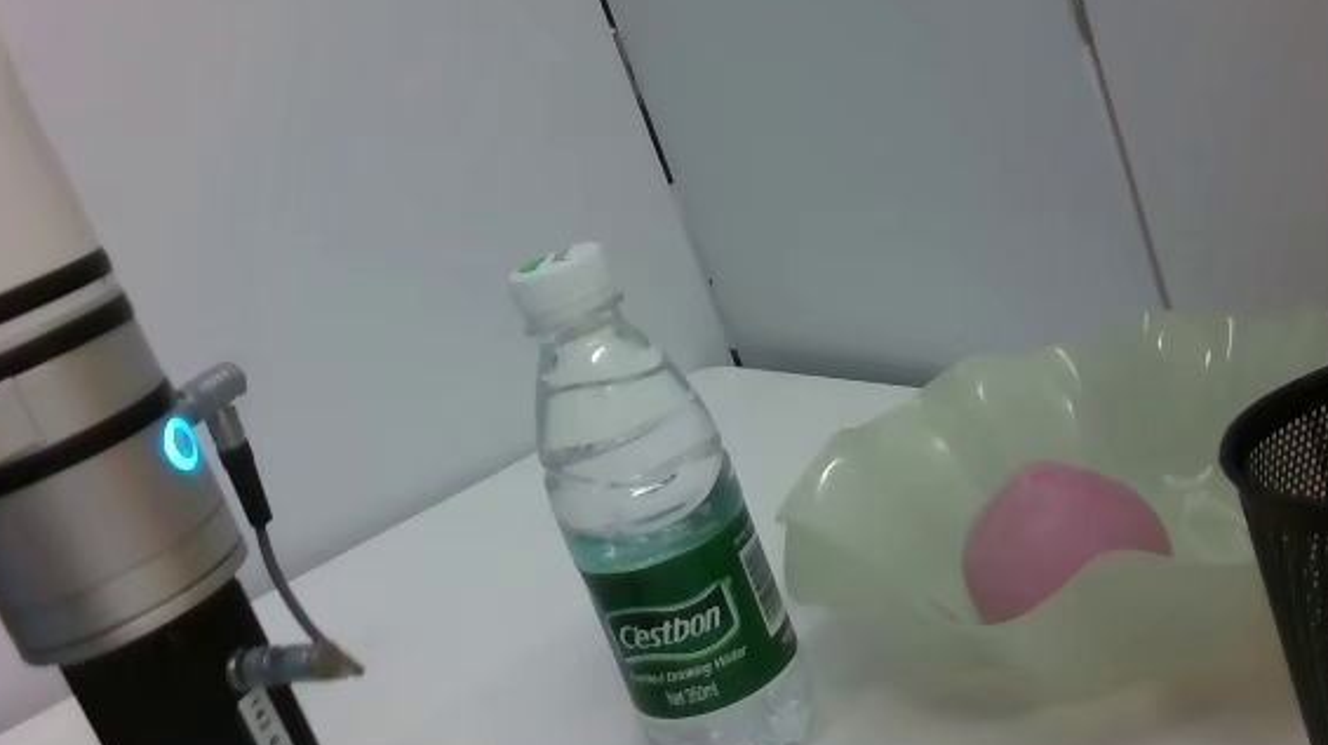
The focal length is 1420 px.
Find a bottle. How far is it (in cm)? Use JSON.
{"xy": [661, 562], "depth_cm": 44.2}
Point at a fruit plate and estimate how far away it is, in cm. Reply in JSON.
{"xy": [1214, 372], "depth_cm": 54.1}
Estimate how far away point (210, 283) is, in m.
0.81
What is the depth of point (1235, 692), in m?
0.42
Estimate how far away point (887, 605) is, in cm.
44.7
